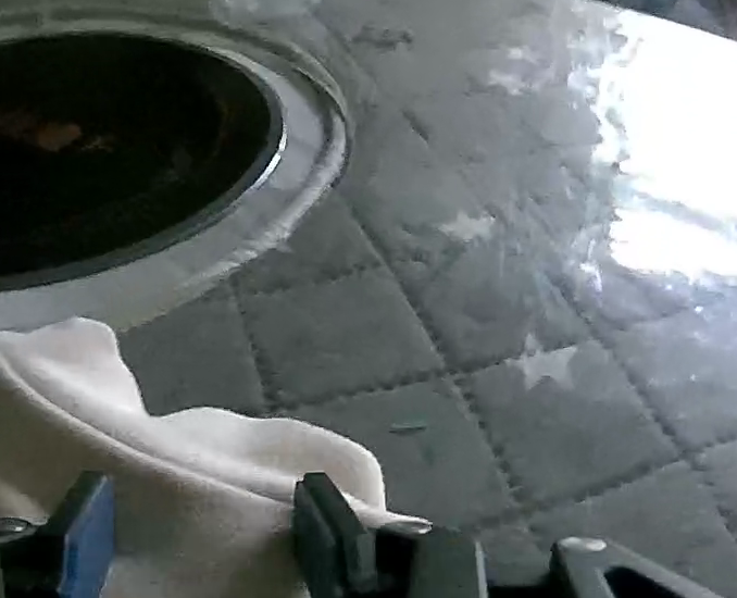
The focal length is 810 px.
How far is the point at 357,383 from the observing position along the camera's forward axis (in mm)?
237

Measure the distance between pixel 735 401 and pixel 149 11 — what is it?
39.5cm

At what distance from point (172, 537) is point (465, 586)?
76 mm

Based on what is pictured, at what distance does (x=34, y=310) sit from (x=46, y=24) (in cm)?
27.9

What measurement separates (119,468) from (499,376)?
13.1 cm

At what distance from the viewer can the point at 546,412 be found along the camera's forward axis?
0.775ft

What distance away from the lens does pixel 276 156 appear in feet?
1.118

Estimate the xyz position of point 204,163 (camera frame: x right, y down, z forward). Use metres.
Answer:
(-0.068, -0.057, 0.330)

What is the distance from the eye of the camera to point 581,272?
29.0 cm

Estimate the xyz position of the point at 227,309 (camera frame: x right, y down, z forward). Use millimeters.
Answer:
(-45, 3, 257)

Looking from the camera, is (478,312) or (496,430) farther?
(478,312)

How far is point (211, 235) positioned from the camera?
0.291m

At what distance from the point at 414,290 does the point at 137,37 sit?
26.4cm

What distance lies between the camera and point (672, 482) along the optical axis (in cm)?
21.9

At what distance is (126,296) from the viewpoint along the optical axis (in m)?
0.258

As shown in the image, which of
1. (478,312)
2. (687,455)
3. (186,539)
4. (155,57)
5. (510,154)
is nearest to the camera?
(186,539)

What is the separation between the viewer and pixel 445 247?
0.293m

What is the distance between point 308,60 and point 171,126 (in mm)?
97

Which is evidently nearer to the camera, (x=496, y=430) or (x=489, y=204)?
(x=496, y=430)

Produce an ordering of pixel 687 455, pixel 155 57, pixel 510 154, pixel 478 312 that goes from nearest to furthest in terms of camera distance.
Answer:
pixel 687 455 < pixel 478 312 < pixel 510 154 < pixel 155 57

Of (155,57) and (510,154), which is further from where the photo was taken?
(155,57)

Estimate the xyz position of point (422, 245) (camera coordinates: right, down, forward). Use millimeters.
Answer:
(20, -20, 294)

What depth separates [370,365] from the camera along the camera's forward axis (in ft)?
0.801
